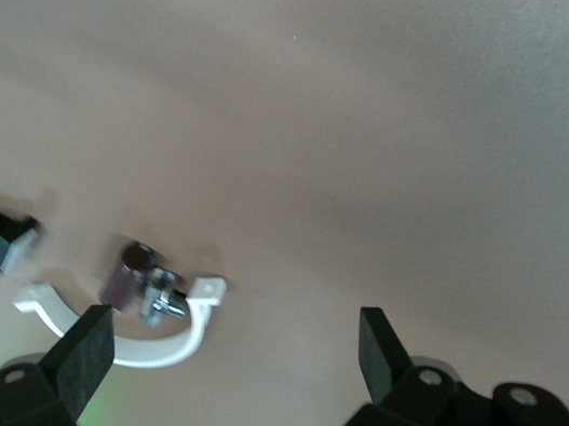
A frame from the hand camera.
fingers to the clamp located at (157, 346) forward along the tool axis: 23 centimetres
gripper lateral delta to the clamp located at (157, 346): 9 centimetres left
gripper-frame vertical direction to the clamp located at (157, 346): down
